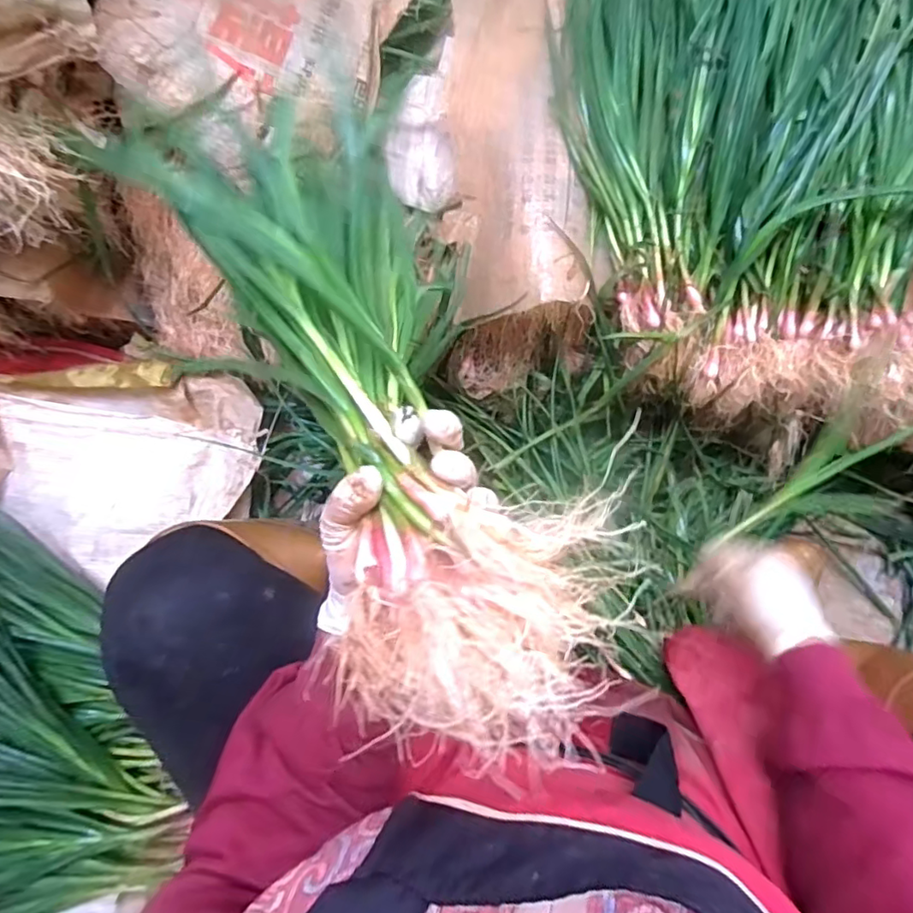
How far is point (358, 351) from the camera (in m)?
0.26
